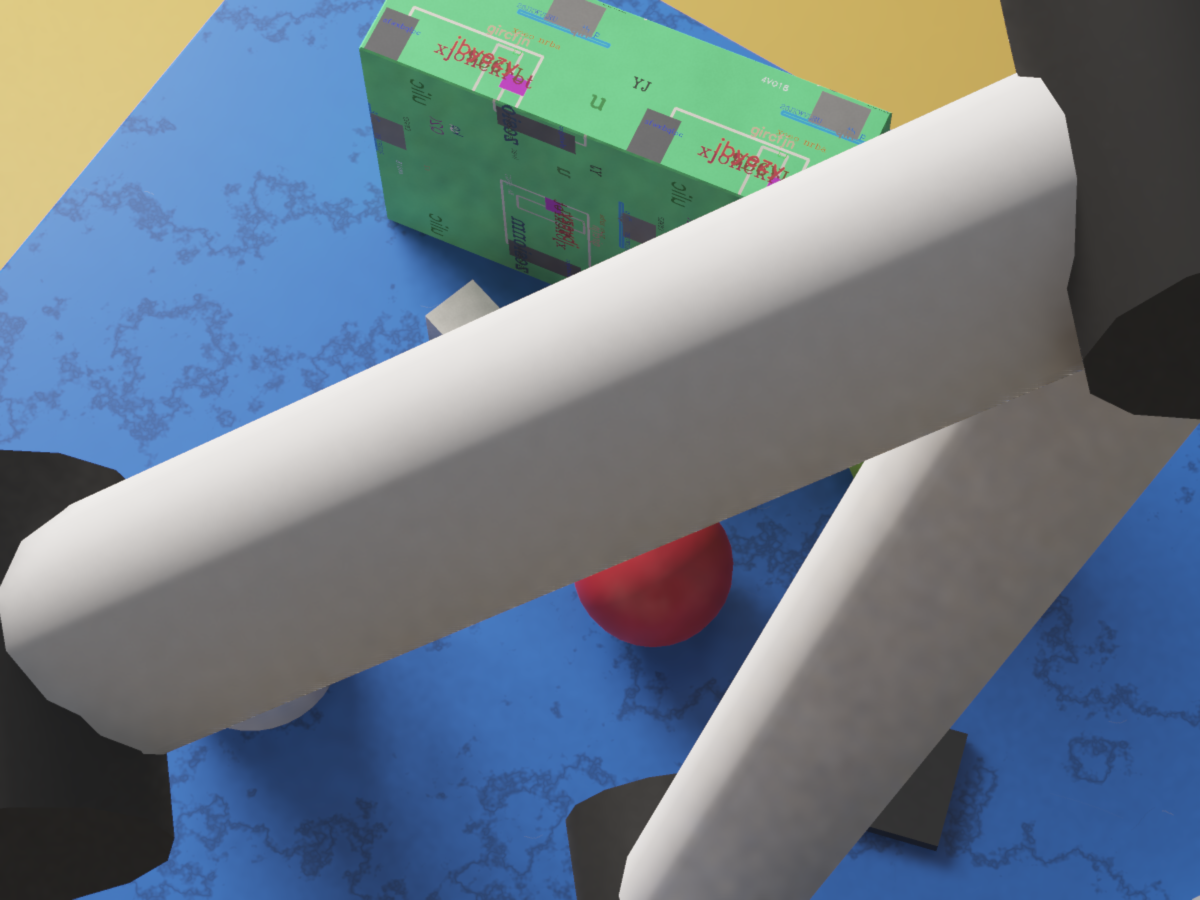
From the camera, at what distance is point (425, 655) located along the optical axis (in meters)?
1.27

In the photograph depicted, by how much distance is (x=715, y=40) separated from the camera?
1390 mm

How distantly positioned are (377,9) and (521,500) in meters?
0.83

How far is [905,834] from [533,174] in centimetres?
31.2

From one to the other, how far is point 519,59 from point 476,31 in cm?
2.2

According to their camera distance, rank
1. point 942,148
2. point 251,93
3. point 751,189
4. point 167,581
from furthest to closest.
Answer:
point 251,93 → point 751,189 → point 167,581 → point 942,148

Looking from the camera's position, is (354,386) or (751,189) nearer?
(354,386)

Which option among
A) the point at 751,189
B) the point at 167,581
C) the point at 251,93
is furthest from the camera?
the point at 251,93

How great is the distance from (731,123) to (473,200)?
0.478ft

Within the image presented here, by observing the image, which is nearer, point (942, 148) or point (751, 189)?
point (942, 148)

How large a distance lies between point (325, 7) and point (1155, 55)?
35.15 inches

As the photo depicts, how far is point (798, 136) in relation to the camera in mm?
1200

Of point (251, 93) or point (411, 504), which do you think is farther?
point (251, 93)

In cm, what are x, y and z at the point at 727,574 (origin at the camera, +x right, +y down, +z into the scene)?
(5.2, 5.1, 123.8)

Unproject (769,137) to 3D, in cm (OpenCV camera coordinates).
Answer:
(6.8, -12.4, 120.0)

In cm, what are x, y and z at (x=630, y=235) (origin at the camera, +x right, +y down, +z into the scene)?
(1.3, -9.0, 126.2)

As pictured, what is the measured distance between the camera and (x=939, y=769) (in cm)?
124.1

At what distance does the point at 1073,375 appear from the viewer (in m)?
0.61

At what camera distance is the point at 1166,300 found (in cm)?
53.9

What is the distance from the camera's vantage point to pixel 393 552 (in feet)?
2.00

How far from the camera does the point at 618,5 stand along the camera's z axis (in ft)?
4.59

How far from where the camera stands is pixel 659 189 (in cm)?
121.4

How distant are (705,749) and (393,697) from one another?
38.7 cm
